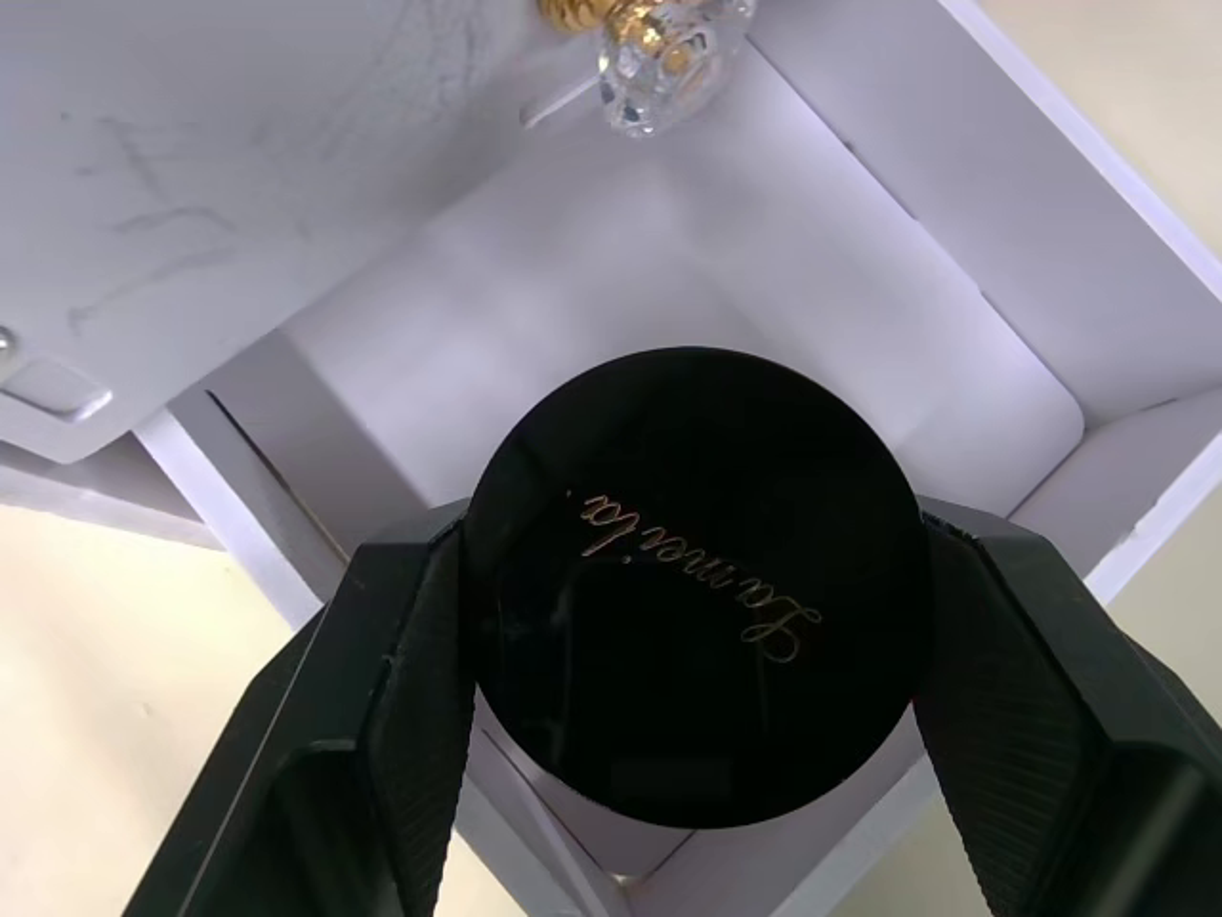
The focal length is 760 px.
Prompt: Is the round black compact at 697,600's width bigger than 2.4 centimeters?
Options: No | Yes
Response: Yes

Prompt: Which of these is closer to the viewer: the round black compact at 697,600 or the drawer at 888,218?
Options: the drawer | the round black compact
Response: the round black compact

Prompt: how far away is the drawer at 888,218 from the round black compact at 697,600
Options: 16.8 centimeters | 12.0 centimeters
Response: 12.0 centimeters

